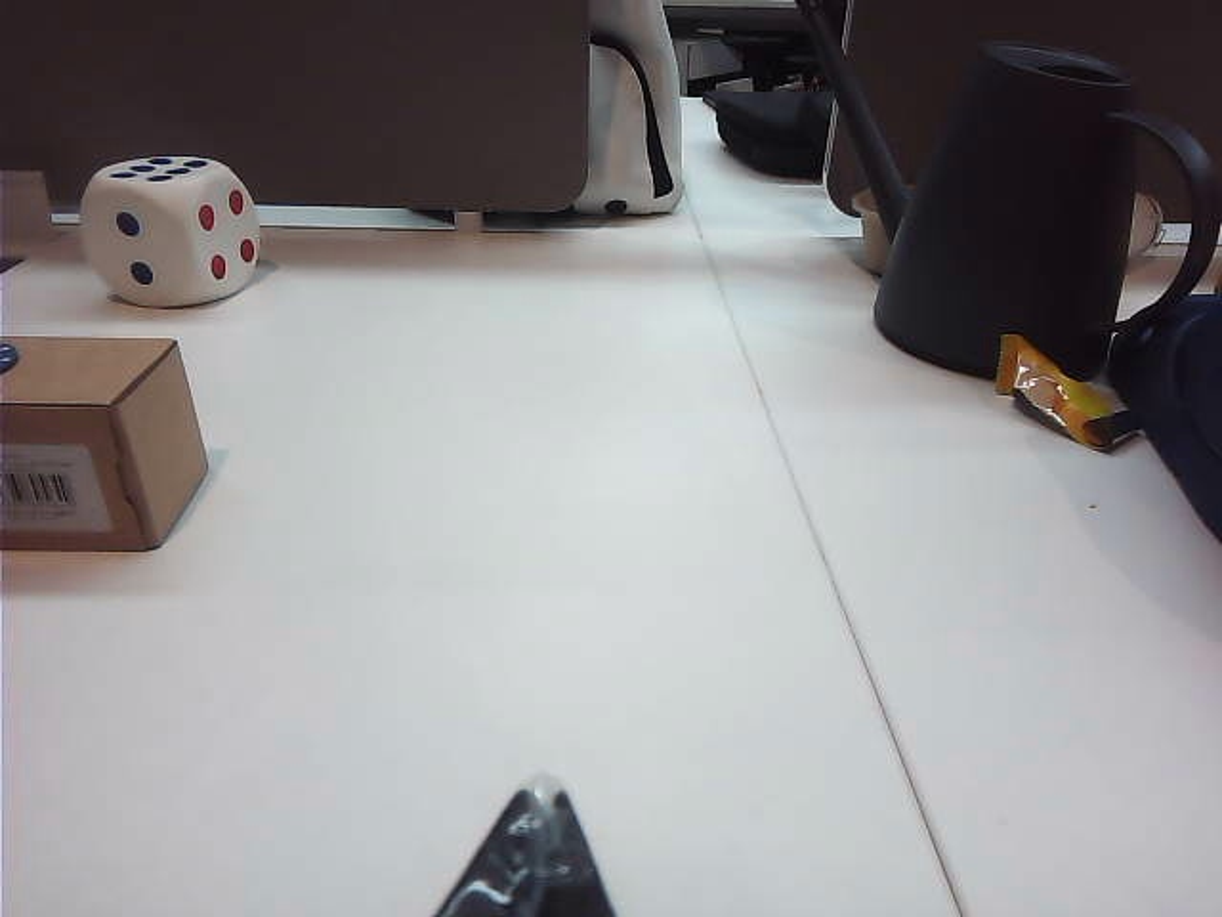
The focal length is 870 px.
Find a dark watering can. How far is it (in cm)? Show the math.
Position in the image: (1007, 237)
Edges: (955, 369), (1022, 44)
Size in the image = √((1022 - 955)² + (369 - 44)²) = 332 px
Actual size ≈ 18.7 cm
Distance = focal length × actual size / size in the image = 870 × 18.7 / 332 = 49.0 cm
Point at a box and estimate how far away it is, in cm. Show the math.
Position in the image: (104, 463)
Edges: (103, 339), (103, 549)
Size in the image = 549 - 339 = 210 px
Actual size ≈ 8.9 cm
Distance = focal length × actual size / size in the image = 870 × 8.9 / 210 = 36.9 cm
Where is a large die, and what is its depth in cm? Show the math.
Position in the image: (167, 220)
Edges: (169, 157), (169, 306)
Size in the image = 306 - 157 = 149 px
Actual size ≈ 10.1 cm
Distance = focal length × actual size / size in the image = 870 × 10.1 / 149 = 59.0 cm
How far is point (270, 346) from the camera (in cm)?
53.1
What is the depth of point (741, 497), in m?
0.403
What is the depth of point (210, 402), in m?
0.468
